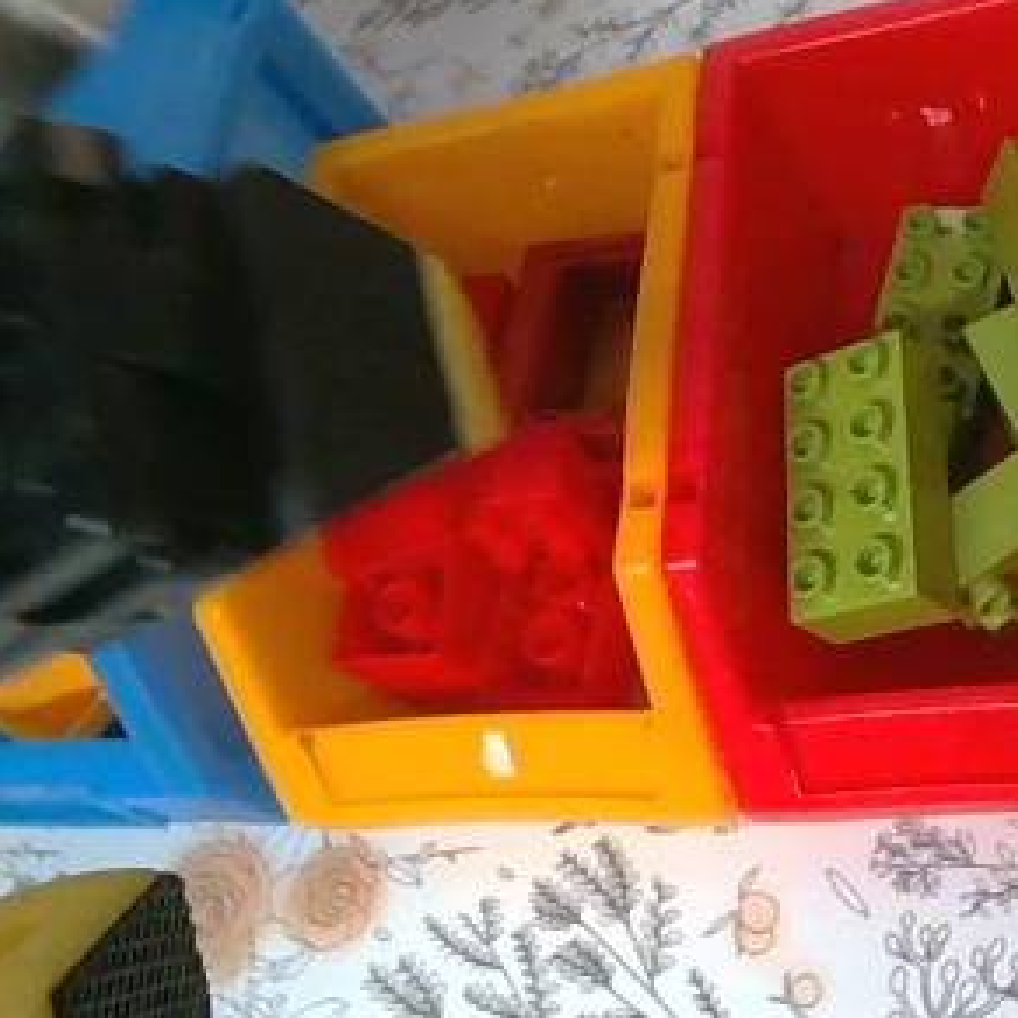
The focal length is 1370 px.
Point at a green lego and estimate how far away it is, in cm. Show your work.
Position in the image: (865, 414)
Endpoints: (858, 343), (876, 633)
Size in pixels = √((876 - 858)² + (633 - 343)²) = 291 px
Physical size ≈ 6.6 cm
Depth = focal length × physical size / size in pixels = 1370 × 6.6 / 291 = 31.1 cm
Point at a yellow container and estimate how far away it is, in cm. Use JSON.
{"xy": [578, 162], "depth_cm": 36.8}
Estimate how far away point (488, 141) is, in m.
0.365
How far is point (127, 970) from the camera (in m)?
0.082
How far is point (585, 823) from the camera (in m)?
0.342
